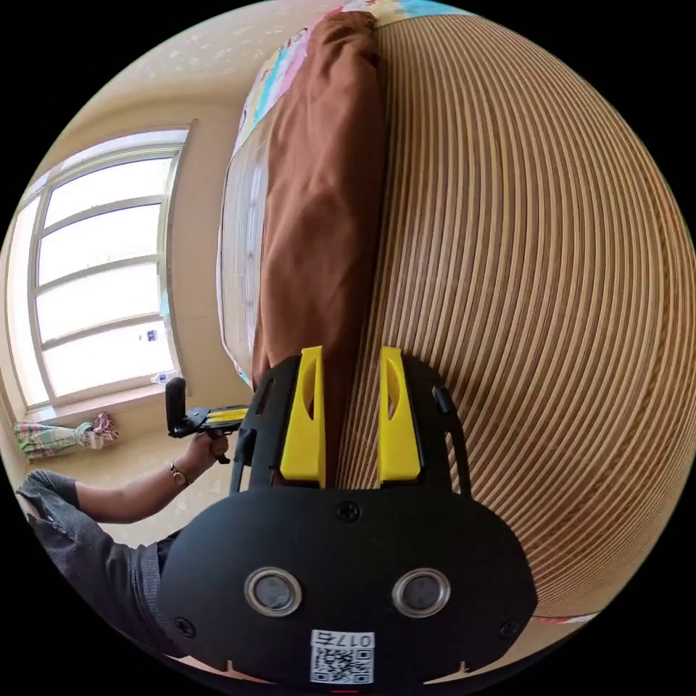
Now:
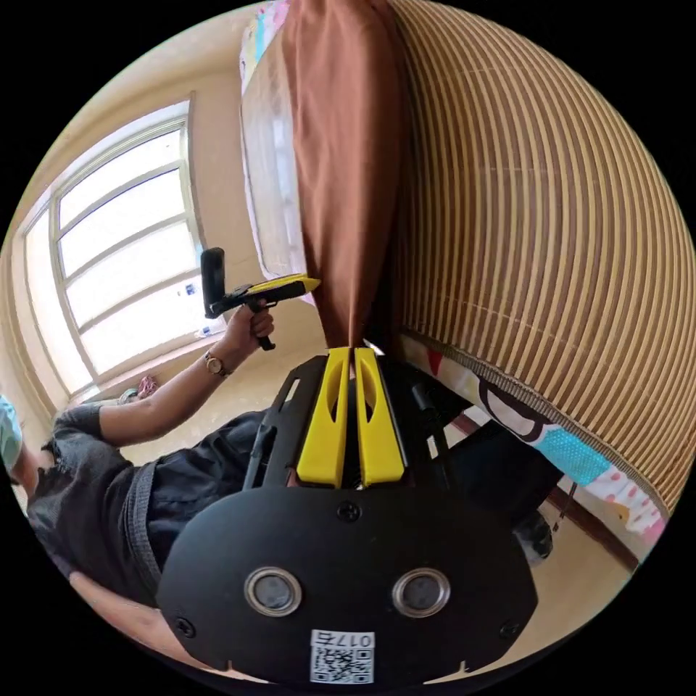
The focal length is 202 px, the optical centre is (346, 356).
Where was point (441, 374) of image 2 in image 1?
hidden
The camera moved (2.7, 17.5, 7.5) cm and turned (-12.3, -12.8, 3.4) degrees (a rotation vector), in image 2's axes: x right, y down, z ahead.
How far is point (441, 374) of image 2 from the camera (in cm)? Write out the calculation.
Match in image 1: hidden, so can't triangulate
Estimated depth: about 20.5 cm
